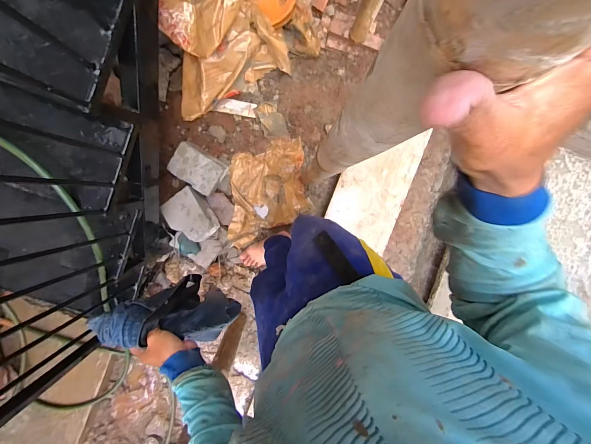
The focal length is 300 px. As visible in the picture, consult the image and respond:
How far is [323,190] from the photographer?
139.8 cm

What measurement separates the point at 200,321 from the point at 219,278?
29.60 inches

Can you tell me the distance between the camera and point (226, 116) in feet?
4.07

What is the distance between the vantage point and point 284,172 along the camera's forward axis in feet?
4.44

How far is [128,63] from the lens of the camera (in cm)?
69.4

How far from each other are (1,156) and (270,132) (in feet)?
2.82

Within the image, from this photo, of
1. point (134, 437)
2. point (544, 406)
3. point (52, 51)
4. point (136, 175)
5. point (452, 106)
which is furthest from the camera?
point (134, 437)

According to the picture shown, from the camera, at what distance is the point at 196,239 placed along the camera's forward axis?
120.6cm

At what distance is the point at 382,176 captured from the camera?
1.31 meters

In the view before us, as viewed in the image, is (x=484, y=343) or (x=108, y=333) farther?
(x=108, y=333)

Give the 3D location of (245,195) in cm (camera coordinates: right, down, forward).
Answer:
(-22.4, -12.0, 136.4)

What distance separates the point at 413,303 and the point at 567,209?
5.014ft

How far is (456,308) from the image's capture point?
1.114ft

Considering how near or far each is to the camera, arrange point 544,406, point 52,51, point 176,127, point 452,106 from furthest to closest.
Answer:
point 176,127
point 52,51
point 544,406
point 452,106

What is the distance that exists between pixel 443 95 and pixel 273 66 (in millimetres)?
1298

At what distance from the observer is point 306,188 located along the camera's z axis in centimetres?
139.8

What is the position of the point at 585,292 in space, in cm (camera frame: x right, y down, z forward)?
(138.8, 33.3, 146.2)

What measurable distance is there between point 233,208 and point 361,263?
0.91 m

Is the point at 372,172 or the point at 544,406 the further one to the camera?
the point at 372,172

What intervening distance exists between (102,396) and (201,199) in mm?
958

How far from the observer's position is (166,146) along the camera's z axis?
1.27 m

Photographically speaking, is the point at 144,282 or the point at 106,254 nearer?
the point at 106,254

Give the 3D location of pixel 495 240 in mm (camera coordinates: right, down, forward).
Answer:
(158, 14, 241)
